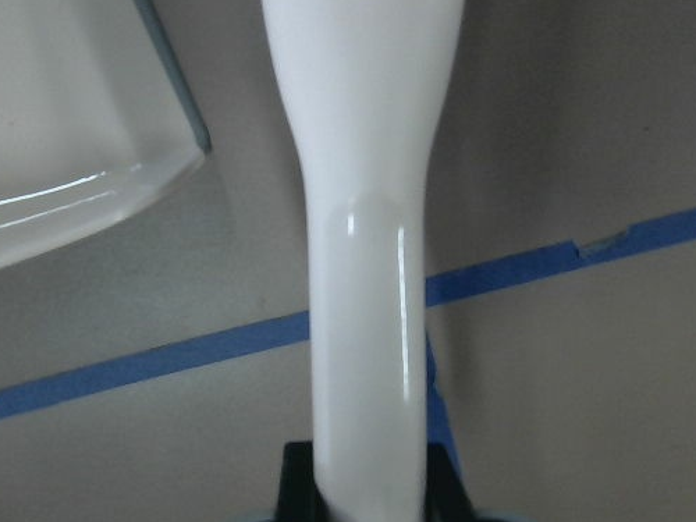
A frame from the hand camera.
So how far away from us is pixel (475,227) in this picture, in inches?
7.8
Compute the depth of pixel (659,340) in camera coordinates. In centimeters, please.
21.1
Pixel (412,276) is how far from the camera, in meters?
0.123
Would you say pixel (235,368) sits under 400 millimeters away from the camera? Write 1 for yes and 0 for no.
1
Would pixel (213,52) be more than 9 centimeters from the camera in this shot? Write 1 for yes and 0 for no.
1
